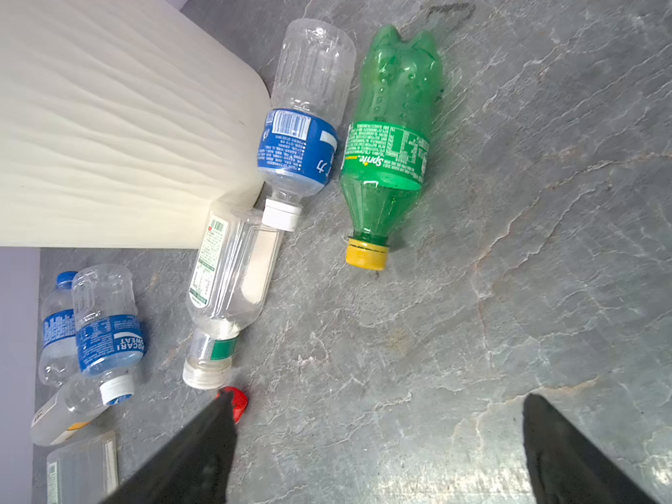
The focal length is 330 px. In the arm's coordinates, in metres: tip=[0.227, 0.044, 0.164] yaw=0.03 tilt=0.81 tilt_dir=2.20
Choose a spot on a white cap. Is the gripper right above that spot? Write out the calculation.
White cap: pixel (282, 214)
Going straight down, the gripper lands at: (489, 339)
Error right in the picture ≈ -0.156 m
Error up in the picture ≈ 0.090 m
Picture right, in the arm's axes = (cos(yaw), sin(yaw)) = (cos(0.03), sin(0.03)) = (1.000, 0.030)
Picture up, in the arm's axes = (-sin(yaw), cos(yaw)) = (-0.030, 1.000)
Move = error right · picture right + error up · picture up = -0.156 · (1.000, 0.030) + 0.090 · (-0.030, 1.000) = (-0.159, 0.085) m
Target = tip + move = (0.227, 0.044) + (-0.159, 0.085) = (0.068, 0.129) m
Length of the move = √((-0.159)² + 0.085²) = 0.180 m
Lined up (within 0.02 m)? 0.180 ≥ 0.02, so no
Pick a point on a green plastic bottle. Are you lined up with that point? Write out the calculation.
Green plastic bottle: pixel (400, 74)
Going straight down, the gripper lands at: (489, 339)
Error right in the picture ≈ -0.038 m
Error up in the picture ≈ 0.166 m
Picture right, in the arm's axes = (cos(yaw), sin(yaw)) = (cos(0.03), sin(0.03)) = (1.000, 0.030)
Picture up, in the arm's axes = (-sin(yaw), cos(yaw)) = (-0.030, 1.000)
Move = error right · picture right + error up · picture up = -0.038 · (1.000, 0.030) + 0.166 · (-0.030, 1.000) = (-0.043, 0.165) m
Target = tip + move = (0.227, 0.044) + (-0.043, 0.165) = (0.184, 0.209) m
Length of the move = √((-0.043)² + 0.165²) = 0.171 m
Lined up (within 0.02 m)? 0.171 ≥ 0.02, so no
